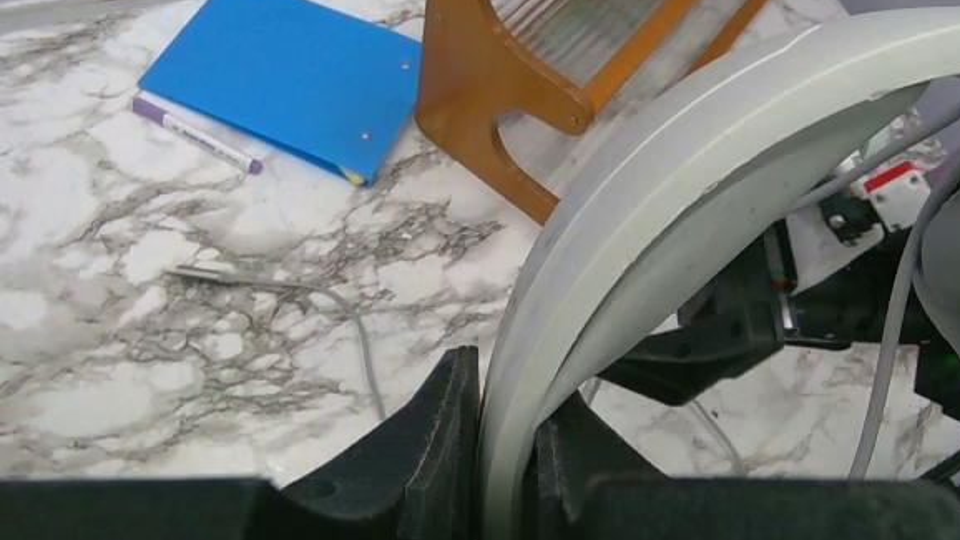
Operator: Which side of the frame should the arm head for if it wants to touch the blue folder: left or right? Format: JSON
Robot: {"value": "left"}
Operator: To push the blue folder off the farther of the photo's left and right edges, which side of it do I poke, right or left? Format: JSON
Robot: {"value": "left"}
